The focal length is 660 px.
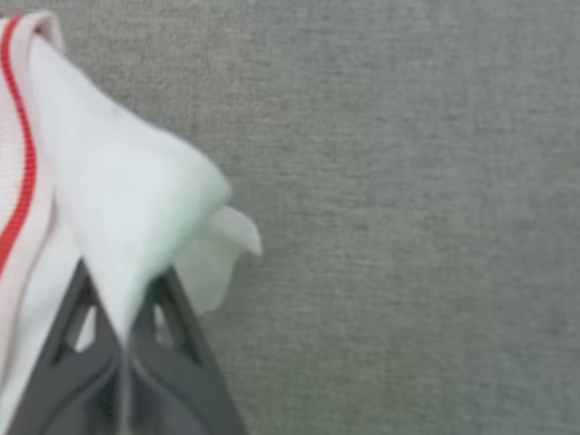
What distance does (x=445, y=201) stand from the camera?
0.185 meters

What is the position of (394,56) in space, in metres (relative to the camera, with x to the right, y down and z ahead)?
(0.028, -0.045, 0.198)

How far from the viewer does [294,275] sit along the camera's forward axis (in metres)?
0.174

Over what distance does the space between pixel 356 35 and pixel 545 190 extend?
6.5 centimetres

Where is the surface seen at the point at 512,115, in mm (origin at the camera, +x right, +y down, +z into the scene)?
(57, -27, 195)

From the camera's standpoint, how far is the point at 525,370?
17.3 cm

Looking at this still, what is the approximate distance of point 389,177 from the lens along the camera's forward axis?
0.185 m

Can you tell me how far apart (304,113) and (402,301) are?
2.26 inches

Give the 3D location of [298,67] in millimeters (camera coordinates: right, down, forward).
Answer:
(2, -43, 194)

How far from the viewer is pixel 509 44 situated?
0.665 ft

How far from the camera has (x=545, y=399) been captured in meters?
0.172

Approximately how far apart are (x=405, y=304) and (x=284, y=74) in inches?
2.83

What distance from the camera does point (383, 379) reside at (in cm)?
16.9

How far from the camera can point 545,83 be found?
199 mm

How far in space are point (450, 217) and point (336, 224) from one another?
29 millimetres

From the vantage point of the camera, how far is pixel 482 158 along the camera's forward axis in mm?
190

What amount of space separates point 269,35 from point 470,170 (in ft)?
0.220
